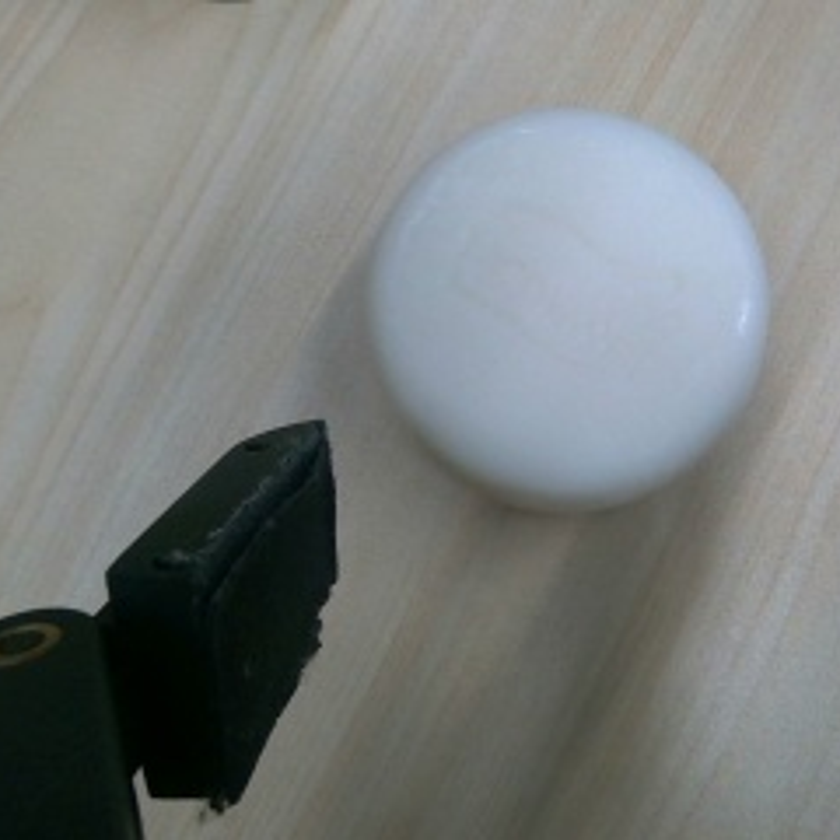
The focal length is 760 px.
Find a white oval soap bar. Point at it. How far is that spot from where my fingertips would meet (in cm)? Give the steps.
Where the fingertips would meet: at (604, 463), depth ≈ 11.2 cm
White oval soap bar: at (568, 274), depth ≈ 11.7 cm
Forward = object depth − fingertip depth = 11.7 − 11.2 = 0.5 cm
Right of the fingertips ≈ -0.5 cm
Down from the fingertips ≈ -2.9 cm
Straight-line distance = √(forward² + right² + down²) = √(0.5² + (-0.5)² + (-2.9)²) = 3.0 cm
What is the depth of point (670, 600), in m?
0.145
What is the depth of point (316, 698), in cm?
14.2
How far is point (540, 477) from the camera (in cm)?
11.6
